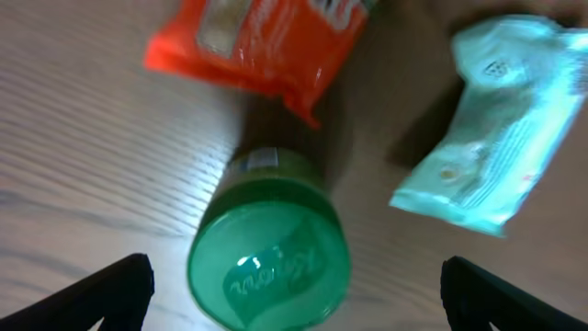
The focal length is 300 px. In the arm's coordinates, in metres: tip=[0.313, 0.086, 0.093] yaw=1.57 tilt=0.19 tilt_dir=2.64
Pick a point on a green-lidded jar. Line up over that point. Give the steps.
Green-lidded jar: at (270, 265)
Going straight down, the gripper lands at: (288, 237)
Offset right in the image: about -0.007 m
Offset up in the image: about -0.013 m
Image right, in the arm's axes = (cos(yaw), sin(yaw)) = (cos(1.57), sin(1.57)) = (0.001, 1.000)
Image up, in the arm's axes = (-sin(yaw), cos(yaw)) = (-1.000, 0.001)
Move = offset right * image right + offset up * image up = -0.007 * (0.001, 1.000) + (-0.013) * (-1.000, 0.001) = (0.013, -0.007) m
New position = tip + move = (0.313, 0.086) + (0.013, -0.007) = (0.326, 0.079) m
Length of the move = sqrt(0.013^2 + (-0.007)^2) = 0.015 m
Lined up before the move (within 0.02 m)? 0.015 < 0.02, so yes
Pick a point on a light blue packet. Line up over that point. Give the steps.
Light blue packet: at (521, 60)
Going straight down, the gripper lands at: (288, 237)
Offset right in the image: about 0.123 m
Offset up in the image: about 0.070 m
Image right, in the arm's axes = (cos(yaw), sin(yaw)) = (cos(1.57), sin(1.57)) = (0.001, 1.000)
Image up, in the arm's axes = (-sin(yaw), cos(yaw)) = (-1.000, 0.001)
Move = offset right * image right + offset up * image up = 0.123 * (0.001, 1.000) + 0.070 * (-1.000, 0.001) = (-0.070, 0.123) m
New position = tip + move = (0.313, 0.086) + (-0.070, 0.123) = (0.243, 0.209) m
Length of the move = sqrt((-0.070)^2 + 0.123^2) = 0.142 m
Lined up before the move (within 0.02 m)? 0.142 >= 0.02, so no
